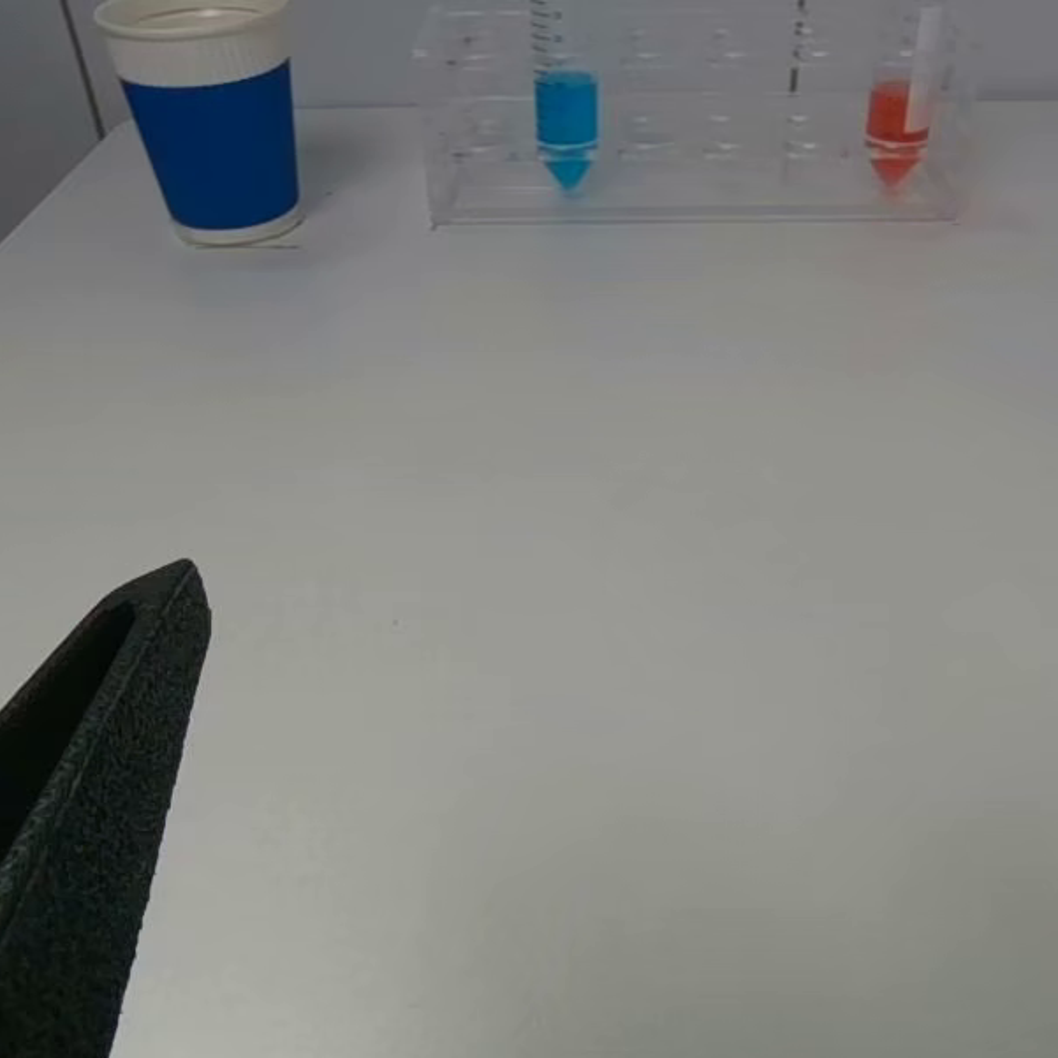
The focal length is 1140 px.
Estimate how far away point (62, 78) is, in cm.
65.8
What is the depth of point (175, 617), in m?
0.111
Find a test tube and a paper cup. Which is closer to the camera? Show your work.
Test tube: at (562, 81), depth ~ 49.1 cm
Paper cup: at (203, 58), depth ~ 44.6 cm
Compare the depths: 44.6 < 49.1
Closer to the camera: paper cup
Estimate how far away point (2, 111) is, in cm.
67.5
